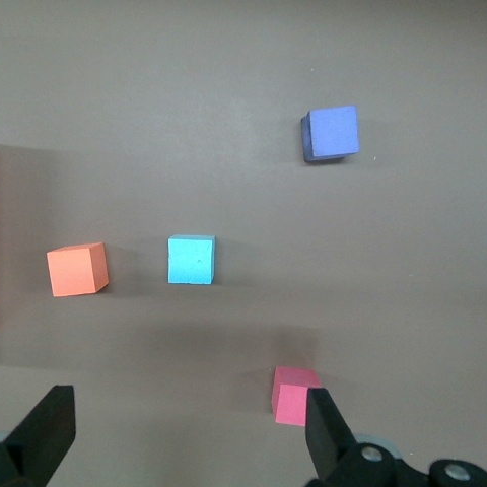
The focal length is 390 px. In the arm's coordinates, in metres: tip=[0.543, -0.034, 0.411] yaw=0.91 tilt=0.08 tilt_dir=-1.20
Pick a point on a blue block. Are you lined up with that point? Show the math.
Blue block: pixel (190, 251)
Where the gripper would land: (222, 245)
Gap right in the picture ≈ -0.040 m
Gap up in the picture ≈ 0.002 m
Picture right, in the arm's axes = (cos(yaw), sin(yaw)) = (cos(0.91), sin(0.91)) = (0.614, 0.790)
Picture up, in the arm's axes = (-sin(yaw), cos(yaw)) = (-0.790, 0.614)
Move = gap right × picture right + gap up × picture up = -0.040 × (0.614, 0.790) + 0.002 × (-0.790, 0.614) = (-0.026, -0.030) m
Target = tip + move = (0.543, -0.034) + (-0.026, -0.030) = (0.517, -0.064) m
Length of the move = √((-0.026)² + (-0.030)²) = 0.040 m
Lined up (within 0.02 m)? 0.040 ≥ 0.02, so no
